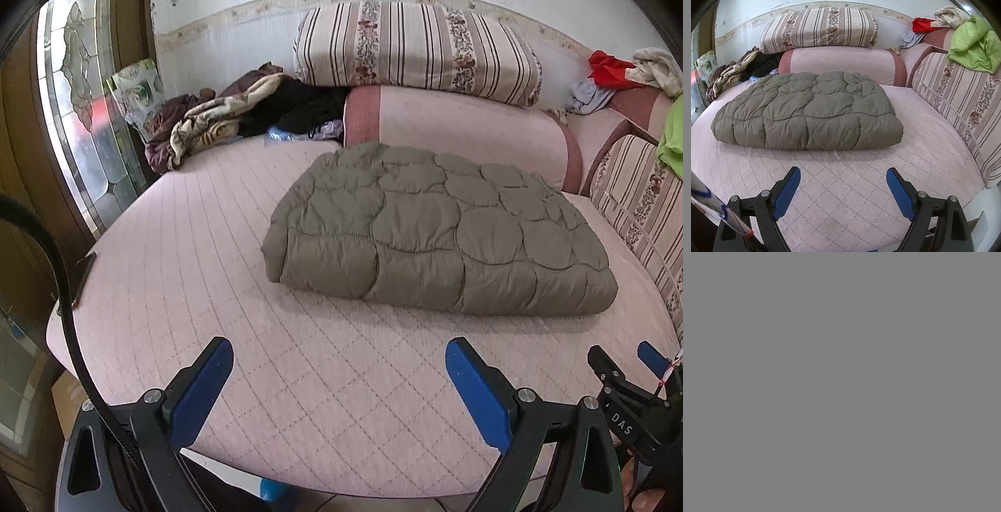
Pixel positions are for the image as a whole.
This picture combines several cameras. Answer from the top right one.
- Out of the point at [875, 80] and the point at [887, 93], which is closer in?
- The point at [887, 93]
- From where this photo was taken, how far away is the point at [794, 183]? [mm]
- 89 millimetres
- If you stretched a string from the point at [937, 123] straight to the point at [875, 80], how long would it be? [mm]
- 442 millimetres
